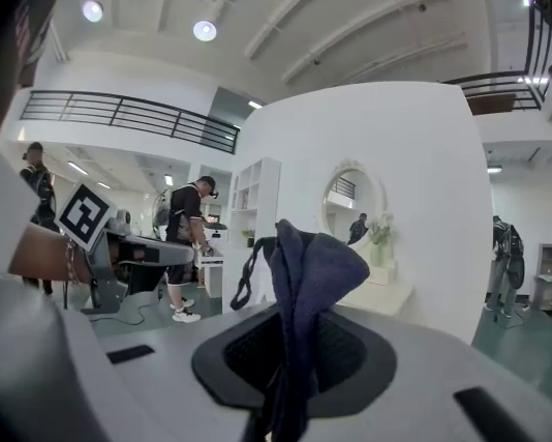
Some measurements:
1. whats closer to the camera pixel (202, 296) or pixel (310, 172)
A: pixel (202, 296) B: pixel (310, 172)
B: pixel (310, 172)
2. Say the depth of pixel (190, 97).
A: 5.67 meters B: 3.32 meters
B: 3.32 meters
3. At what distance from the camera does pixel (398, 235) appear?
A: 0.77 meters B: 0.44 meters
A: 0.77 meters
4. Tell me how far into the scene pixel (164, 154) sits, measured from the camera.
A: 1.66 meters B: 2.97 meters
B: 2.97 meters
5. How far is pixel (236, 236) from pixel (222, 332)?
A: 1.28 meters B: 2.38 meters C: 4.40 meters D: 0.69 meters
B: 2.38 meters
6. Find the depth of pixel (236, 236).
A: 1.08 meters B: 2.36 meters
B: 2.36 meters
